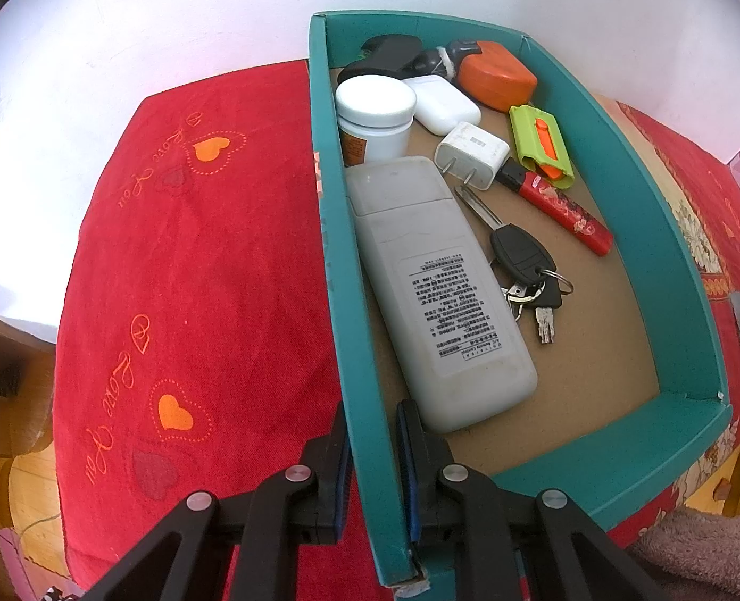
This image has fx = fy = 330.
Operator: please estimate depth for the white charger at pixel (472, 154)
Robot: 170 mm from the camera.
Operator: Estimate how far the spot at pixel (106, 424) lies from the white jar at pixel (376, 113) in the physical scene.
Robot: 229 mm or so.
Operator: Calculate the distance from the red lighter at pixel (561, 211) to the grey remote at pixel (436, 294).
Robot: Roughly 110 mm.
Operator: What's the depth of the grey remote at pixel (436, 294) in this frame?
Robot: The grey remote at pixel (436, 294) sits about 140 mm away.
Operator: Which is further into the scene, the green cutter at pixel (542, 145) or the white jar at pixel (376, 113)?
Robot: My answer is the green cutter.
